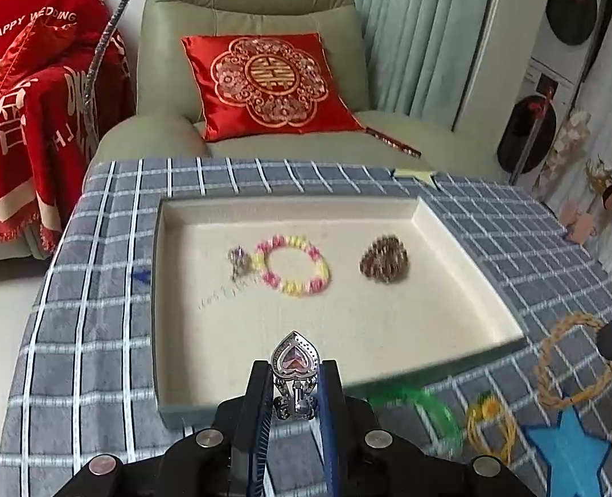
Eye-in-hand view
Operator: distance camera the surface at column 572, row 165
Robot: approximately 1.722 m
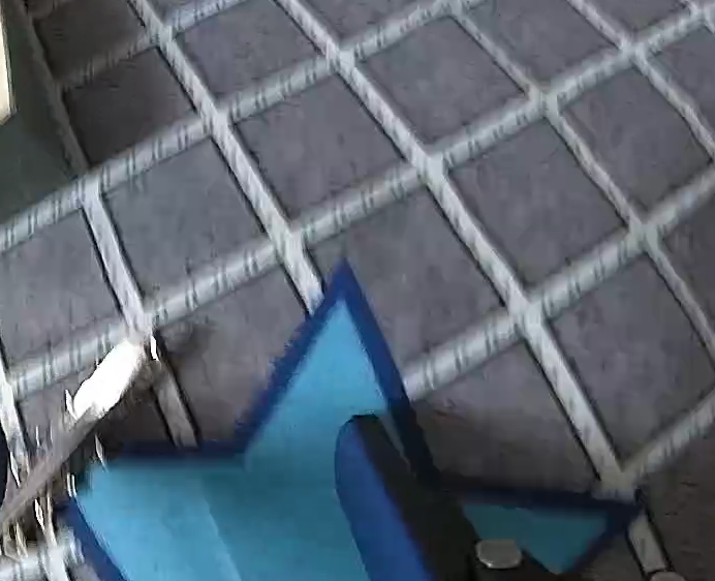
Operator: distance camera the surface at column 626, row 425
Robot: approximately 0.130 m
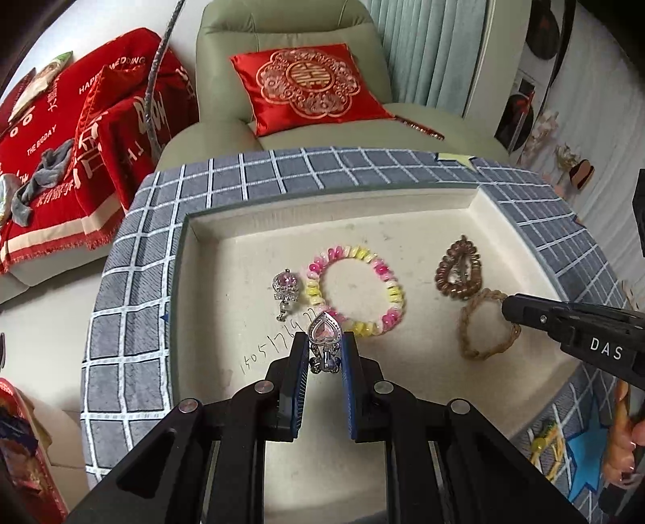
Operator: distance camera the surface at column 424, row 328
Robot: approximately 0.158 m
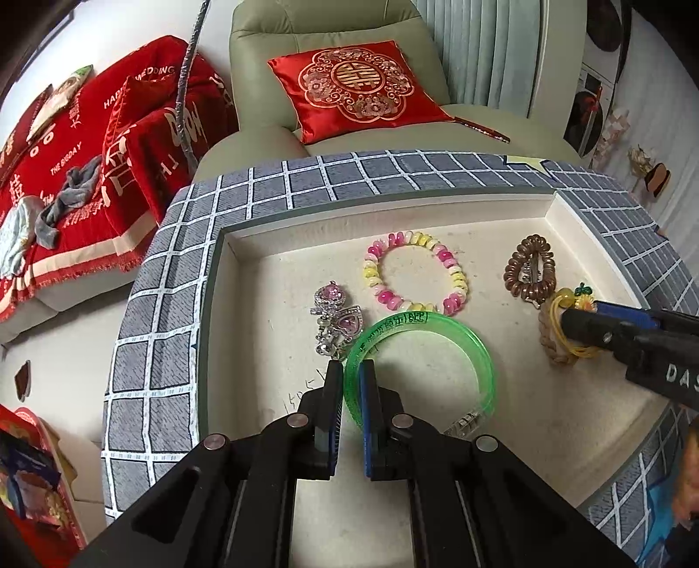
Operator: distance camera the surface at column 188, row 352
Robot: approximately 0.148 m
